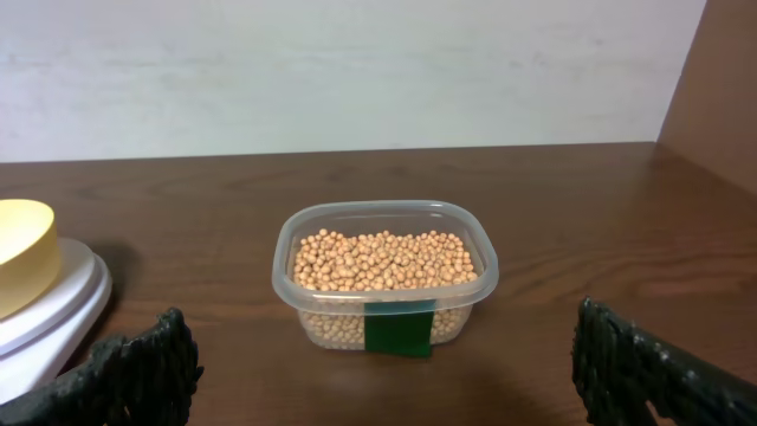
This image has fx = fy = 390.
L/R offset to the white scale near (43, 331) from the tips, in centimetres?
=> Left 23.4 cm.
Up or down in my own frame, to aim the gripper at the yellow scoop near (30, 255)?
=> Down.
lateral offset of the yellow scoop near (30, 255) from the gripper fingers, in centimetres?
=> Left 24.1 cm.
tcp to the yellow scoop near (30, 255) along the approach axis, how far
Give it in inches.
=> Around 6.1 in.
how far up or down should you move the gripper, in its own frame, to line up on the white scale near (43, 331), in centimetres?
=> Down 11.7 cm.
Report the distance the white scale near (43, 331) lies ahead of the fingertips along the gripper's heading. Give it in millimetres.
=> Around 135 mm.
